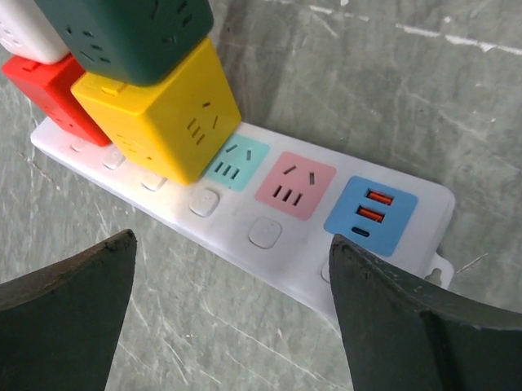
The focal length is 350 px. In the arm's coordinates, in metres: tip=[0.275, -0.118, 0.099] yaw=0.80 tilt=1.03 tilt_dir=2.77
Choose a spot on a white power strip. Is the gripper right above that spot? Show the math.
White power strip: at (270, 240)
Spot straight below the gripper: (271, 234)
Gap right in the picture ≈ -0.001 m
Gap up in the picture ≈ -0.004 m
Picture right, in the arm's axes = (cos(yaw), sin(yaw)) = (cos(0.80), sin(0.80)) = (0.697, 0.717)
Picture up, in the arm's axes = (-sin(yaw), cos(yaw)) = (-0.717, 0.697)
Move = gap right × picture right + gap up × picture up = -0.001 × (0.697, 0.717) + (-0.004) × (-0.717, 0.697) = (0.002, -0.004) m
Target = tip + move = (0.275, -0.118) + (0.002, -0.004) = (0.277, -0.122) m
Length of the move = √(0.002² + (-0.004)²) = 0.004 m
Lined up (within 0.02 m)? 0.004 < 0.02, so yes
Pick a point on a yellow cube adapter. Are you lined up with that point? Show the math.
Yellow cube adapter: at (170, 121)
Spot straight below the gripper: (271, 234)
Gap right in the picture ≈ -0.041 m
Gap up in the picture ≈ 0.055 m
Picture right, in the arm's axes = (cos(yaw), sin(yaw)) = (cos(0.80), sin(0.80)) = (0.697, 0.717)
Picture up, in the arm's axes = (-sin(yaw), cos(yaw)) = (-0.717, 0.697)
Move = gap right × picture right + gap up × picture up = -0.041 × (0.697, 0.717) + 0.055 × (-0.717, 0.697) = (-0.068, 0.009) m
Target = tip + move = (0.275, -0.118) + (-0.068, 0.009) = (0.207, -0.109) m
Length of the move = √((-0.068)² + 0.009²) = 0.069 m
Lined up (within 0.02 m)? 0.069 ≥ 0.02, so no
